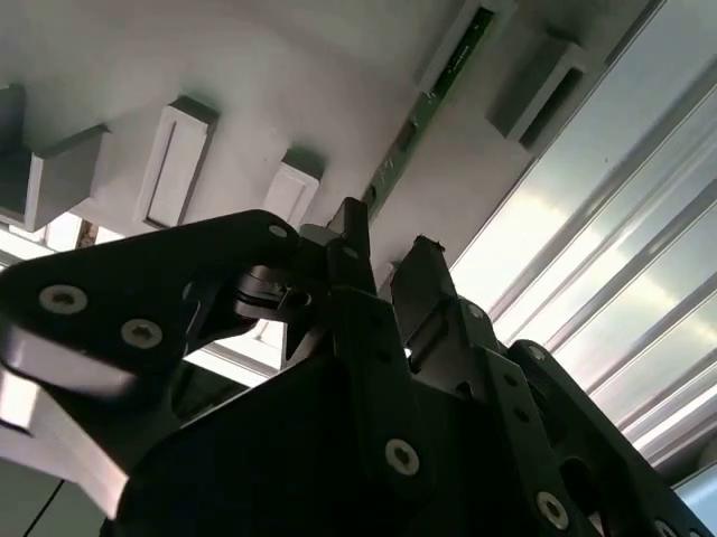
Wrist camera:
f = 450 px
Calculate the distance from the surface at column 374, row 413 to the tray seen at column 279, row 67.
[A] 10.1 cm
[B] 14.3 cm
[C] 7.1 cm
[B]
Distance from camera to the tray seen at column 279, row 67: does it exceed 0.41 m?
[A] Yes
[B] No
[B]
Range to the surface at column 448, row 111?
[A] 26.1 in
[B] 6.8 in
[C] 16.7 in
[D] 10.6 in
[B]
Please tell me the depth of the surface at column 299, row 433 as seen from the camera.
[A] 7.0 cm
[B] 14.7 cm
[A]
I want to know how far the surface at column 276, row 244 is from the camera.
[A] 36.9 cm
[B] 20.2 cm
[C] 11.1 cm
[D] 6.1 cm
[C]
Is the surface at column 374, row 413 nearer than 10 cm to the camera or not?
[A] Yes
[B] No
[A]
